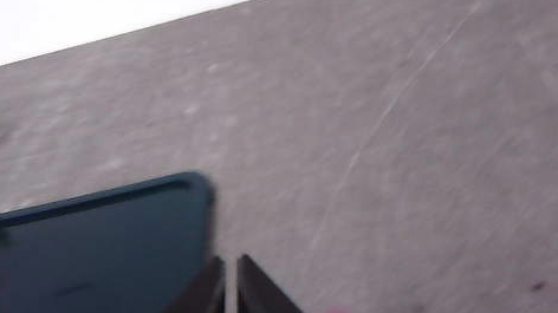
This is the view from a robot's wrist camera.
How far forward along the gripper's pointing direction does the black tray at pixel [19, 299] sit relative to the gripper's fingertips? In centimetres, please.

17 centimetres from the fingertips.

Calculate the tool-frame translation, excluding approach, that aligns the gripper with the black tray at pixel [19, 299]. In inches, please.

Move 5 inches left and 5 inches down.

